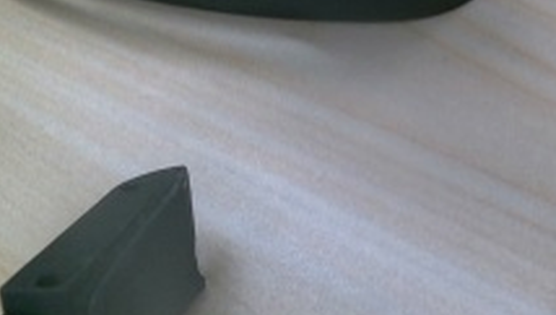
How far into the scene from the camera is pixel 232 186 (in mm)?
114

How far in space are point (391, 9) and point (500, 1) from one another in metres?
0.028

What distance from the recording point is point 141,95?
12.8 centimetres

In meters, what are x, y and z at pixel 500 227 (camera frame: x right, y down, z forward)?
(0.042, 0.013, 0.102)

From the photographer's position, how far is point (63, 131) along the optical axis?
126 mm

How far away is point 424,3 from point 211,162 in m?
0.058

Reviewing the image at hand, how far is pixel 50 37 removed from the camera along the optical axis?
0.456ft

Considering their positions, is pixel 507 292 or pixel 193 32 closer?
pixel 507 292

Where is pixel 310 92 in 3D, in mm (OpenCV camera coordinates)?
(7, -14, 122)

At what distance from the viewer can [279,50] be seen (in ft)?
0.422

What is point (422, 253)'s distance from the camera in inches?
3.99

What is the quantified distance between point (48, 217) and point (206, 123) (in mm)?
35

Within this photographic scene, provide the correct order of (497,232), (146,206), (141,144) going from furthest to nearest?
1. (141,144)
2. (497,232)
3. (146,206)

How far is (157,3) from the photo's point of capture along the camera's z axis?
0.460 ft

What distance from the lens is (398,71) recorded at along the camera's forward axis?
122 millimetres

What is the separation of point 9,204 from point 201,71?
0.151 ft

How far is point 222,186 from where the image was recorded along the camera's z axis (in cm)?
11.4

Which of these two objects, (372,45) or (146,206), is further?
(372,45)

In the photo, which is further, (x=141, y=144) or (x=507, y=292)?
(x=141, y=144)

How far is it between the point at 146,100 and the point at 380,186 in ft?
0.177

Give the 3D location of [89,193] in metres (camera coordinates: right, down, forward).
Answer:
(-0.036, 0.007, 0.118)

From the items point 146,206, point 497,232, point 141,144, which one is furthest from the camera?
point 141,144

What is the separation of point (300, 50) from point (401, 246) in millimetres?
51
